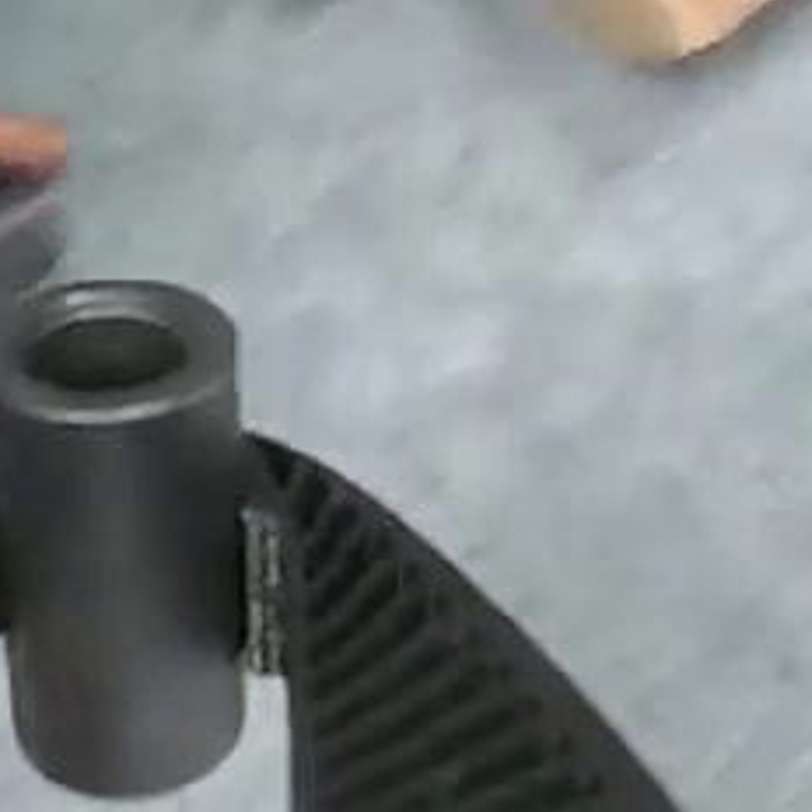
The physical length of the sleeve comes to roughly 0.042 meters.
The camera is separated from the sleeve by 0.119 meters.
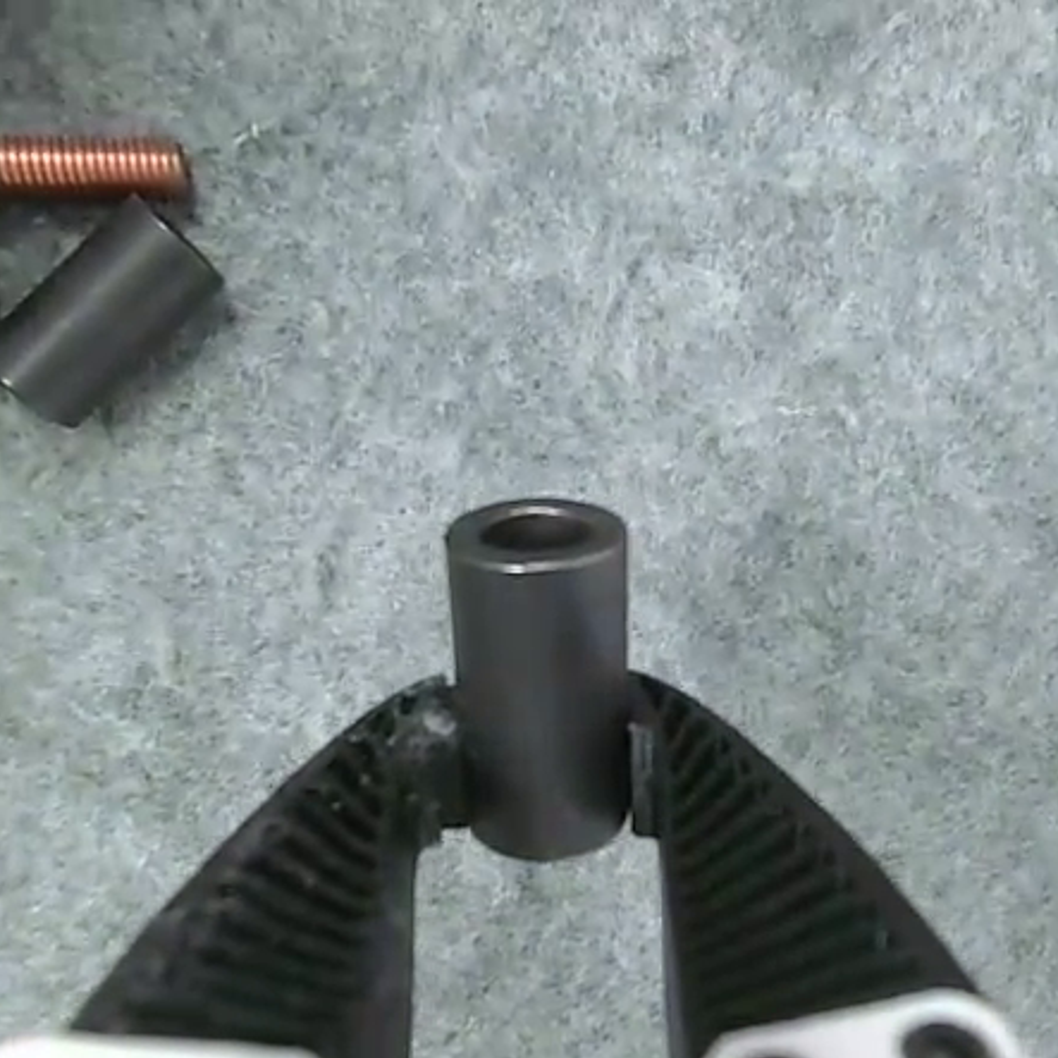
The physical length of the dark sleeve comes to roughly 0.040 meters.
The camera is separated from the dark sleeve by 0.111 meters.
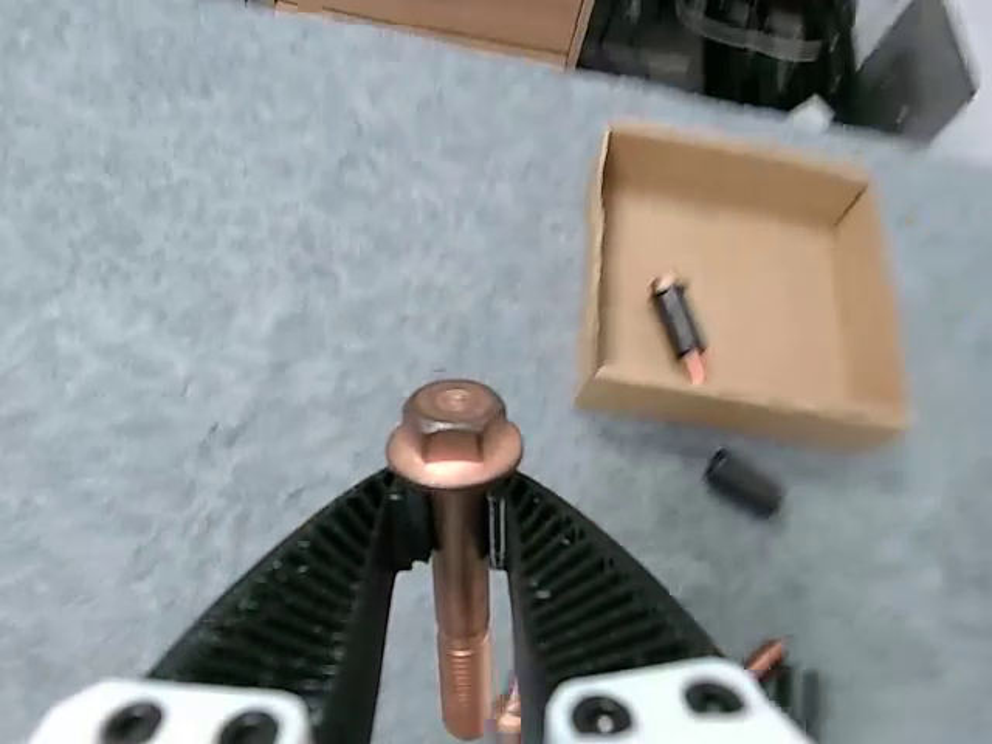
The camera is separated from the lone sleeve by 0.323 meters.
